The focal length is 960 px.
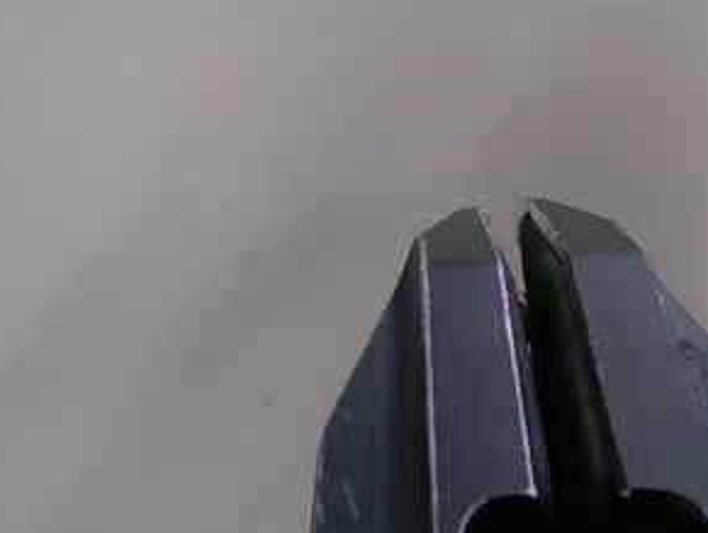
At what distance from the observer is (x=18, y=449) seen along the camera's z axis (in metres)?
0.14

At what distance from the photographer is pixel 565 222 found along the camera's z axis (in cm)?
8.4

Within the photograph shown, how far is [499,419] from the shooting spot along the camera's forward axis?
66mm

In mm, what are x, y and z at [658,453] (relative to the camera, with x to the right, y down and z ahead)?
(20, 12, 62)

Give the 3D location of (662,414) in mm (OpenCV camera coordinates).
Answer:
(21, 10, 65)

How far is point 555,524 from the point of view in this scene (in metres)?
0.07

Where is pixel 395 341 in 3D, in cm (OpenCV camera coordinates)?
(0.3, 0.6, 7.3)

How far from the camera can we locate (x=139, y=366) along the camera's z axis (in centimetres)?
13.7

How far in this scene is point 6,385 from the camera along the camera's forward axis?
0.14 m

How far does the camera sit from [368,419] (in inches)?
2.67

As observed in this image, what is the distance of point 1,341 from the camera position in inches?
5.69

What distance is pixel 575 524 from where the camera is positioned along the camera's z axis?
0.06 meters
